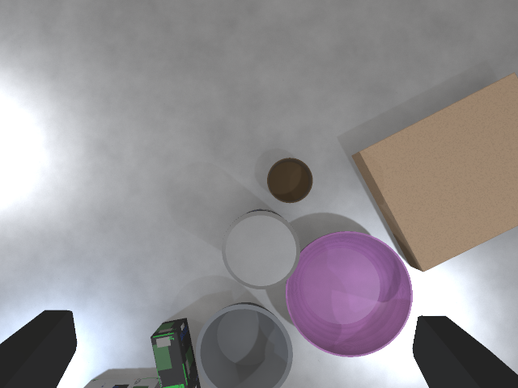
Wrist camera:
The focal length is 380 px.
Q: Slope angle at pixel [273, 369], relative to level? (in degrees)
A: 78 degrees
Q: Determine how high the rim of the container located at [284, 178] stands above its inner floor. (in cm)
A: 1.9 cm
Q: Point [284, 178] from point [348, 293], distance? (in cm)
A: 15.6 cm
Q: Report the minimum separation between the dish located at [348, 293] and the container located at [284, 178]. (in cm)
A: 4.7 cm
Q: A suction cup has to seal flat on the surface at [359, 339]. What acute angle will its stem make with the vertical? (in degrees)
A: 59 degrees
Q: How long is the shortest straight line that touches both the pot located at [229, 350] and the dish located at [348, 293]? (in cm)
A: 1.1 cm
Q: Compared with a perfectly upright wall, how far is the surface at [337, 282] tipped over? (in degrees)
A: 90 degrees
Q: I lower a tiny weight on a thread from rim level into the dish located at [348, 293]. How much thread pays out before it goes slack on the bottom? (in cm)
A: 4.0 cm
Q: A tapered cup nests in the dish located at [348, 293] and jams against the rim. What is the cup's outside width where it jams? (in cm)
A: 13.3 cm
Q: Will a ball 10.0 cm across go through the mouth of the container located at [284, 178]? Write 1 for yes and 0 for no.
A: 0
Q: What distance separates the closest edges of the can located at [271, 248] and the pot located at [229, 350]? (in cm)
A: 2.8 cm
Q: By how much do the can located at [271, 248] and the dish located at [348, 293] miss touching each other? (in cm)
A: 0.4 cm
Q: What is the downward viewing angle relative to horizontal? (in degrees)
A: 88 degrees
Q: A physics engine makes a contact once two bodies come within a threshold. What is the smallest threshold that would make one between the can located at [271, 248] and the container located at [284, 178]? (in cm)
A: 1.4 cm
